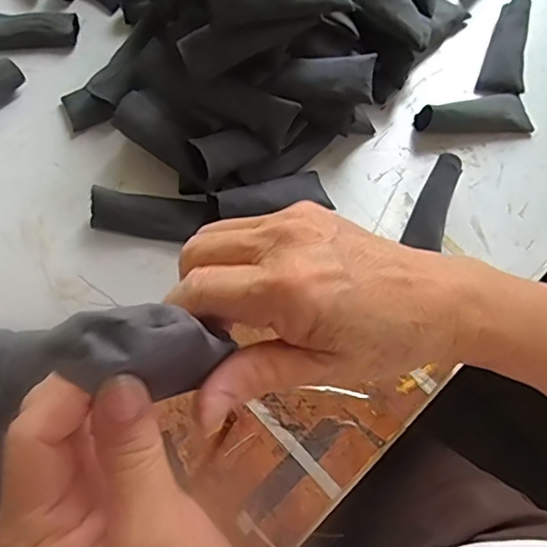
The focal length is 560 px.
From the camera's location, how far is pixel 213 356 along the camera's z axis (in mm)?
196

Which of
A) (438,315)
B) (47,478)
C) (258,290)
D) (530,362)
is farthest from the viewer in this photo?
(530,362)

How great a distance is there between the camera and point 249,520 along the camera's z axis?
0.381m

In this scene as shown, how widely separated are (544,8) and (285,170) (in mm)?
343

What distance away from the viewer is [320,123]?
0.485 metres

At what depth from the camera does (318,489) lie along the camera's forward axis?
39.0 centimetres

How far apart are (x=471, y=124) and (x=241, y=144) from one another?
0.213 metres

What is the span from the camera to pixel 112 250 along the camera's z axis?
0.469 m

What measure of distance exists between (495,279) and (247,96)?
27.8 cm

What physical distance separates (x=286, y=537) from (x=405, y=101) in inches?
15.76

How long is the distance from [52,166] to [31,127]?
0.047m

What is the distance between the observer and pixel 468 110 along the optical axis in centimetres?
50.2

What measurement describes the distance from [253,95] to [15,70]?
0.240 meters

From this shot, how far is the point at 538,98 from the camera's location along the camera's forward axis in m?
0.530

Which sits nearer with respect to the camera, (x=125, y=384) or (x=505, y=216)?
(x=125, y=384)

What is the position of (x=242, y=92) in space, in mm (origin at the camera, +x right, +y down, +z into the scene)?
(-25, -145, 445)

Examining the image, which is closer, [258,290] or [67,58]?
[258,290]

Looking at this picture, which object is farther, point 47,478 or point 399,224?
point 399,224

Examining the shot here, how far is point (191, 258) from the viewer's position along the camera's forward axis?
22.1 cm

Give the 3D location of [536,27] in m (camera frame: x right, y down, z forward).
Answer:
(0.268, -0.251, 0.567)

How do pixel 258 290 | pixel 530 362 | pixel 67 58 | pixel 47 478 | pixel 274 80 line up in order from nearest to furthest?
pixel 47 478
pixel 258 290
pixel 530 362
pixel 274 80
pixel 67 58

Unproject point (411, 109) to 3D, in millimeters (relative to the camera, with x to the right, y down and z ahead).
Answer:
(133, -159, 537)

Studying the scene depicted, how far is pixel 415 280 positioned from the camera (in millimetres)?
219
